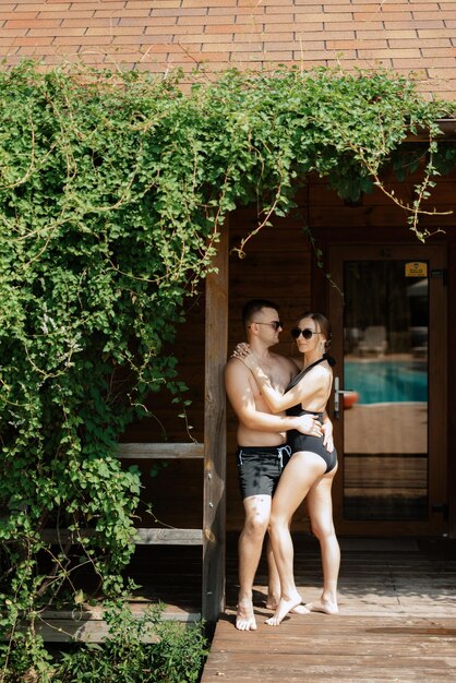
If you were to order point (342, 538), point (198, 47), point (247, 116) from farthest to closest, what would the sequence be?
point (342, 538) → point (198, 47) → point (247, 116)

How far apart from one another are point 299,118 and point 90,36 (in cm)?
212

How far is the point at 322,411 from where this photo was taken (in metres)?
5.59

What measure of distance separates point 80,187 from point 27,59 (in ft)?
4.19

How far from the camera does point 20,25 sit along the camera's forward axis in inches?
269

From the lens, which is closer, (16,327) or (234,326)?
(16,327)

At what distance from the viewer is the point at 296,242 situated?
308 inches

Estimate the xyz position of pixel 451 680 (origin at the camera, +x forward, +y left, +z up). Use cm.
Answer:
(466, -118, -179)

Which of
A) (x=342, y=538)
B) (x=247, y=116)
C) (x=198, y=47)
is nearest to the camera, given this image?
(x=247, y=116)

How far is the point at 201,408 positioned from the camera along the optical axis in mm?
7875

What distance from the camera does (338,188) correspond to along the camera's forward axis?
217 inches

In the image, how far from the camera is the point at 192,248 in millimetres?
5379

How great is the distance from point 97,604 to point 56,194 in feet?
8.53

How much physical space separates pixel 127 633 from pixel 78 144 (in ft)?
9.82

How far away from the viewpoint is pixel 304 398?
549 centimetres

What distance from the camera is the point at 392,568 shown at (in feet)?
22.0

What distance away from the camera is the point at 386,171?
583 centimetres

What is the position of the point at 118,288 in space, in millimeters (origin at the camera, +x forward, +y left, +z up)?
(5324, 660, 318)

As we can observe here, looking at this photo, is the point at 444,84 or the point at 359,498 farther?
the point at 359,498

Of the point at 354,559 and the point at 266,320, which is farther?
the point at 354,559

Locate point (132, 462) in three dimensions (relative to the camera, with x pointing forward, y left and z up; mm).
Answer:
(7840, 846, -1068)

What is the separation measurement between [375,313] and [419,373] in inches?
26.1

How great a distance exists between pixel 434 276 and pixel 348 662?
152 inches
